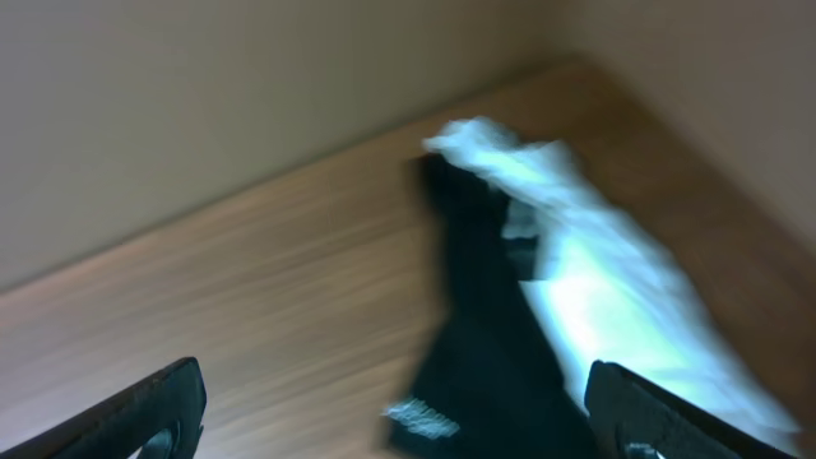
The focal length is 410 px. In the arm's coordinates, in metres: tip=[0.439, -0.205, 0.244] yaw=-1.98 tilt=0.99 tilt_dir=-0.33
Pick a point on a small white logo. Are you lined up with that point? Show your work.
Small white logo: pixel (426, 422)
Where the gripper would land if lowered vertically: (445, 450)
Offset right in the image ≈ -0.014 m
Offset up in the image ≈ 0.019 m
Image right, in the arm's axes = (cos(yaw), sin(yaw)) = (cos(-1.98), sin(-1.98)) = (-0.398, -0.917)
Image up, in the arm's axes = (-sin(yaw), cos(yaw)) = (0.917, -0.398)
Move = offset right × image right + offset up × image up = -0.014 × (-0.398, -0.917) + 0.019 × (0.917, -0.398) = (0.023, 0.005) m
Target = tip + move = (0.439, -0.205) + (0.023, 0.005) = (0.462, -0.200) m
Length of the move = √(0.023² + 0.005²) = 0.024 m
Lined up (within 0.02 m)? 0.024 ≥ 0.02, so no
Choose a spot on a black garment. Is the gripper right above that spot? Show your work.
Black garment: pixel (488, 383)
Where the gripper would land if lowered vertically: (445, 450)
Offset right in the image ≈ 0.036 m
Offset up in the image ≈ 0.046 m
Image right, in the arm's axes = (cos(yaw), sin(yaw)) = (cos(-1.98), sin(-1.98)) = (-0.398, -0.917)
Image up, in the arm's axes = (-sin(yaw), cos(yaw)) = (0.917, -0.398)
Move = offset right × image right + offset up × image up = 0.036 × (-0.398, -0.917) + 0.046 × (0.917, -0.398) = (0.028, -0.051) m
Target = tip + move = (0.439, -0.205) + (0.028, -0.051) = (0.467, -0.256) m
Length of the move = √(0.028² + (-0.051)²) = 0.058 m
Lined up (within 0.02 m)? 0.058 ≥ 0.02, so no
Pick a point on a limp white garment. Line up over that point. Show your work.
Limp white garment: pixel (616, 305)
Where the gripper would land if lowered vertically: (445, 450)
Offset right in the image ≈ 0.129 m
Offset up in the image ≈ 0.091 m
Image right, in the arm's axes = (cos(yaw), sin(yaw)) = (cos(-1.98), sin(-1.98)) = (-0.398, -0.917)
Image up, in the arm's axes = (-sin(yaw), cos(yaw)) = (0.917, -0.398)
Move = offset right × image right + offset up × image up = 0.129 × (-0.398, -0.917) + 0.091 × (0.917, -0.398) = (0.032, -0.155) m
Target = tip + move = (0.439, -0.205) + (0.032, -0.155) = (0.471, -0.360) m
Length of the move = √(0.032² + (-0.155)²) = 0.158 m
Lined up already (within 0.02 m)? 0.158 ≥ 0.02, so no
